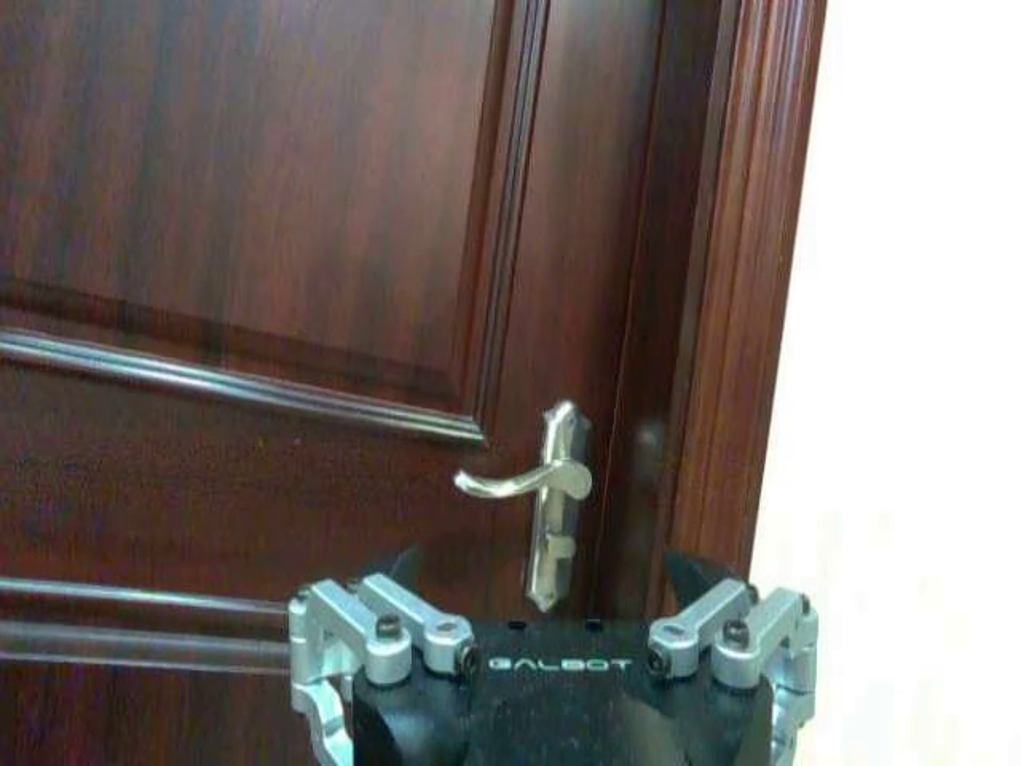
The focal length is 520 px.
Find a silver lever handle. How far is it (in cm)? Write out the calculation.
Position in the image: (565, 474)
Edges: (455, 478), (591, 478)
Size in the image = 591 - 455 = 136 px
Real size ~ 12.4 cm
Depth = focal length * real size / size in the image = 520 * 12.4 / 136 = 47.4 cm
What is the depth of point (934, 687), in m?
0.496
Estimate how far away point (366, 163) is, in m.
0.450
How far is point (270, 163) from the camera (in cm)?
43.1
